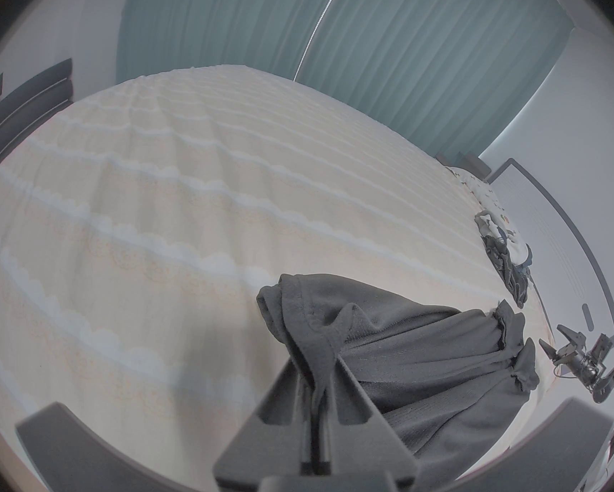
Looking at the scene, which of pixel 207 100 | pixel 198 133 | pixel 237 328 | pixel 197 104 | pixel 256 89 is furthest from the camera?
pixel 256 89

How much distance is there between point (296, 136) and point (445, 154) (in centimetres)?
177.9

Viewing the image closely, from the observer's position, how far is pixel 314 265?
16.3 cm

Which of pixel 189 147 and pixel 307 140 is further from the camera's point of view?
pixel 307 140

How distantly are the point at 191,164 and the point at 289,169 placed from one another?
121 mm

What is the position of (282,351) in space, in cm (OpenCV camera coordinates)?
(-1.7, 7.0, 11.1)

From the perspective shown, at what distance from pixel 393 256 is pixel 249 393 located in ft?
0.673

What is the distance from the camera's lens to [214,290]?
118 mm

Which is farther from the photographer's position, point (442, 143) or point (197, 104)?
point (442, 143)

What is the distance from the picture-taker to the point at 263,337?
11.2cm

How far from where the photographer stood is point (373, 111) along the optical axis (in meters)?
1.182

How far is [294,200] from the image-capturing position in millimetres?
206

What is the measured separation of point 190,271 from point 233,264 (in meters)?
0.032

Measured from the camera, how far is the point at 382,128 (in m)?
0.790

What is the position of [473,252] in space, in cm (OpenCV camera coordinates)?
(43.3, 1.1, 37.5)

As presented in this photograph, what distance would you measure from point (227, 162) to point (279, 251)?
132 mm

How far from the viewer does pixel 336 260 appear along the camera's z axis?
0.177 meters

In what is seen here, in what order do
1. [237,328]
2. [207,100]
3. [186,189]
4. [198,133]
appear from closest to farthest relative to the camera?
[237,328], [186,189], [198,133], [207,100]

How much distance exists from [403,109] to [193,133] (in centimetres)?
156.0

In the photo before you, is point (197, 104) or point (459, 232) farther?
point (459, 232)

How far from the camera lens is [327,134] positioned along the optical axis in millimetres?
390

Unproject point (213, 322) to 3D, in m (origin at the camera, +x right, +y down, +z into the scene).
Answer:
(-0.061, 0.048, 0.106)

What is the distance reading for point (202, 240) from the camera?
0.135 metres
